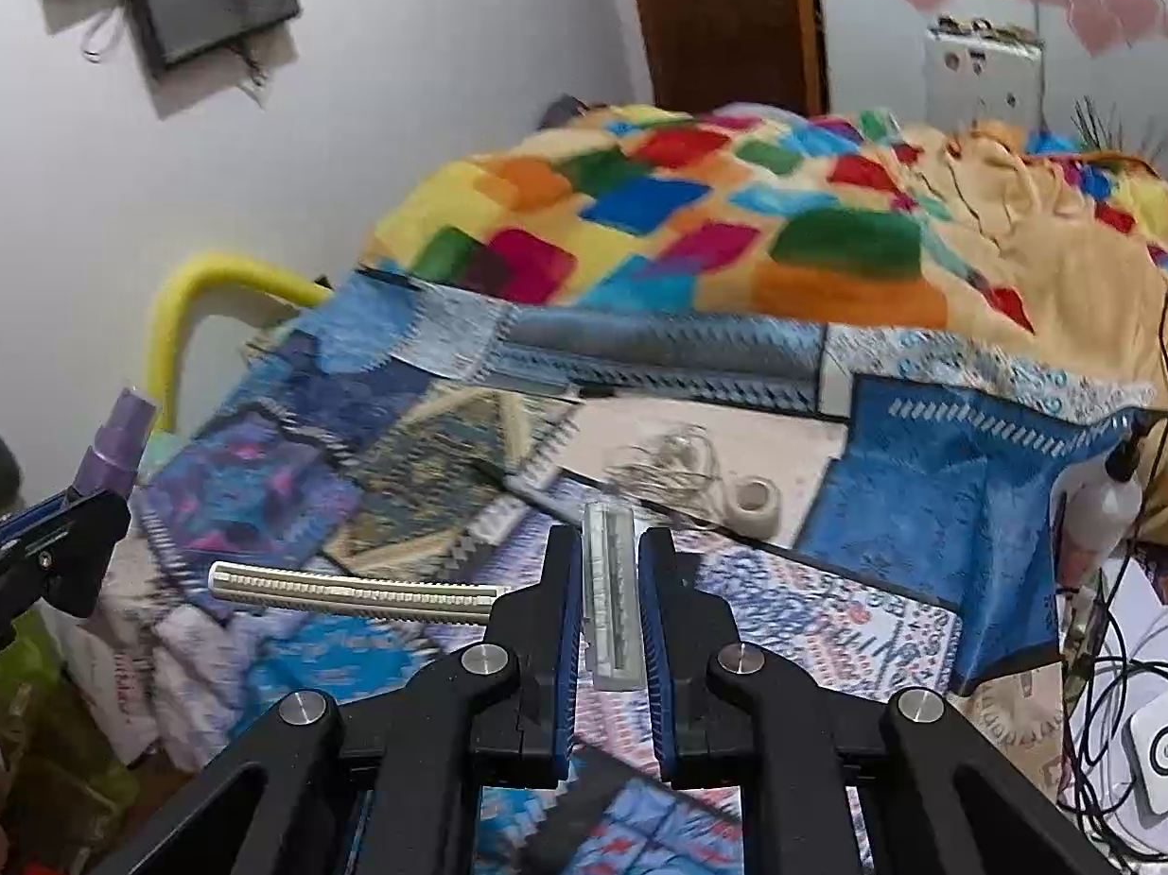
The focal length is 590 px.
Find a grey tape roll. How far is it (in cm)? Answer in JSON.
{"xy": [750, 496], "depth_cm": 38.8}
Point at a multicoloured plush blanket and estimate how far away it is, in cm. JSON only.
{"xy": [1071, 262], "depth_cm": 48.1}
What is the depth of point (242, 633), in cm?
38.0
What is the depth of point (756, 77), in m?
2.351
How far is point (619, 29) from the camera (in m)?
2.415
